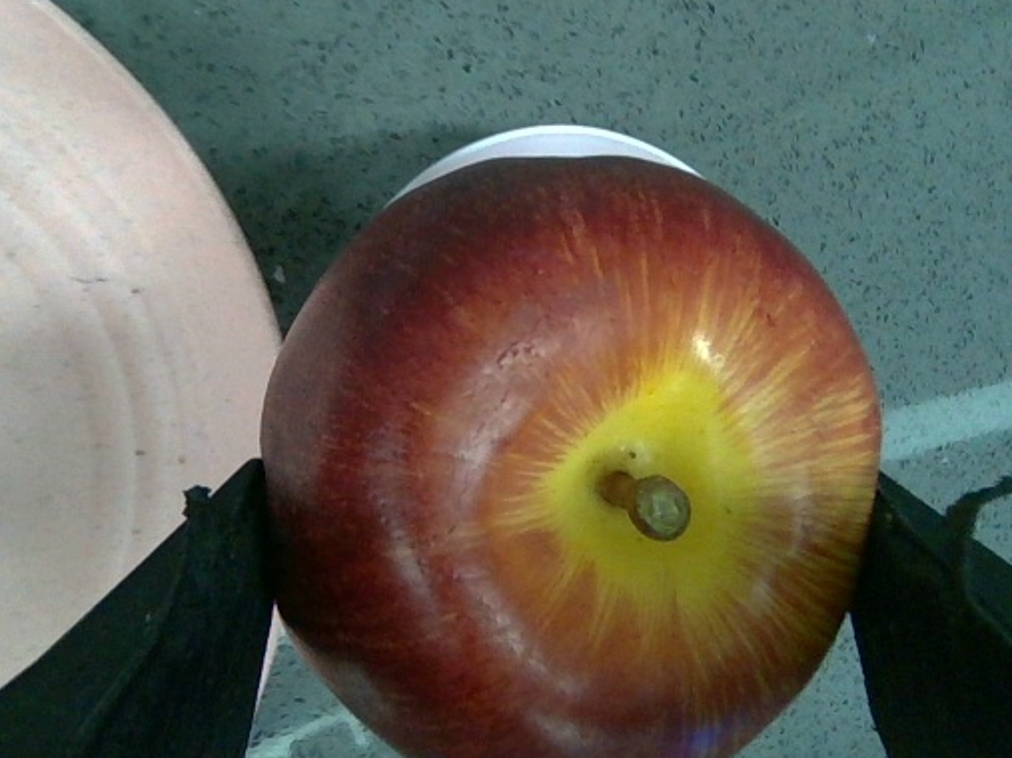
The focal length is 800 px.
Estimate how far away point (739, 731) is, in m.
0.083
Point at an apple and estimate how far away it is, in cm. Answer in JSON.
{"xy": [571, 427], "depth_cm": 7.9}
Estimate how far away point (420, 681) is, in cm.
7.7
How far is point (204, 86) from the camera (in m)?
0.183
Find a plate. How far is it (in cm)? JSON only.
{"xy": [58, 328], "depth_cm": 16.2}
